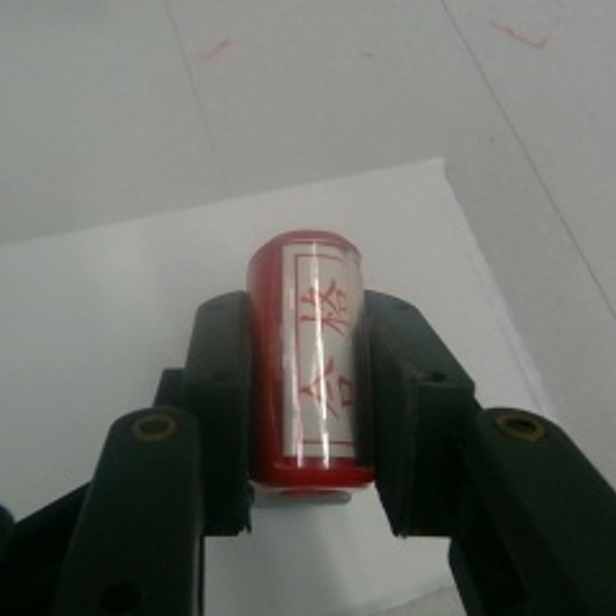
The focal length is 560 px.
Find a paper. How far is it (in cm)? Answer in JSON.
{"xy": [47, 322], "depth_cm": 14.2}
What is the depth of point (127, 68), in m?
0.17
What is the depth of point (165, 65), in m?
0.17
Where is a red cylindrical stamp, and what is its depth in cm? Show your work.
Location: (309, 409)
Edge pixels: (309, 232), (313, 496)
Apparent span = sqrt((313 - 309)^2 + (496 - 232)^2) = 264 px
Actual span ≈ 4.3 cm
Distance from the camera = focal length * actual span / apparent span = 560 * 4.3 / 264 = 9.1 cm
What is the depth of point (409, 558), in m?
0.12
